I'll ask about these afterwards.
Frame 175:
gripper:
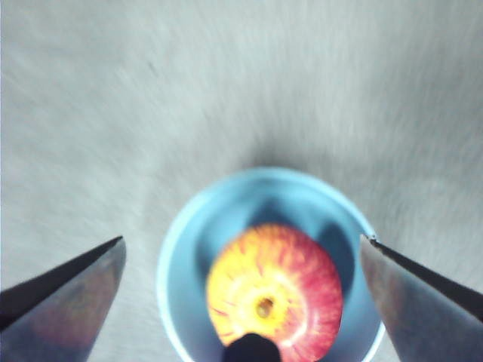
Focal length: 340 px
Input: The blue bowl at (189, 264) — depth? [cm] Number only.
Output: 20.8
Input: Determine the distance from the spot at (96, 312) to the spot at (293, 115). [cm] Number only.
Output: 17.9
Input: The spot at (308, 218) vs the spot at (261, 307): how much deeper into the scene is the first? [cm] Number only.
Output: 4.9
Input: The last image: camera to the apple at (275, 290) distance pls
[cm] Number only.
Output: 16.8
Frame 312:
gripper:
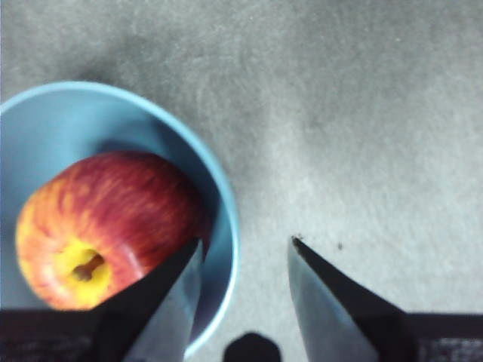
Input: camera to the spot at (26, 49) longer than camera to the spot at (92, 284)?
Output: Yes
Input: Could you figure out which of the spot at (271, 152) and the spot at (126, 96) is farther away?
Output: spot at (271, 152)
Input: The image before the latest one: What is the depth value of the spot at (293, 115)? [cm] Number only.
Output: 24.1
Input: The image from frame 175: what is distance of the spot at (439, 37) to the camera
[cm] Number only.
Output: 23.1
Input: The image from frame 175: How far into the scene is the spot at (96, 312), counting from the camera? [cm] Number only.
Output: 10.5
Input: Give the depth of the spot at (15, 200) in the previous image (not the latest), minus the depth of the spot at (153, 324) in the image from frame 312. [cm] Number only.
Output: 18.7
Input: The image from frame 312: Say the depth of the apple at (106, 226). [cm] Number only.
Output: 11.9
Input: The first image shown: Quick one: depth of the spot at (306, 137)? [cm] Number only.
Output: 23.8
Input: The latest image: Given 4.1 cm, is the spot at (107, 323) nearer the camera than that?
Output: No
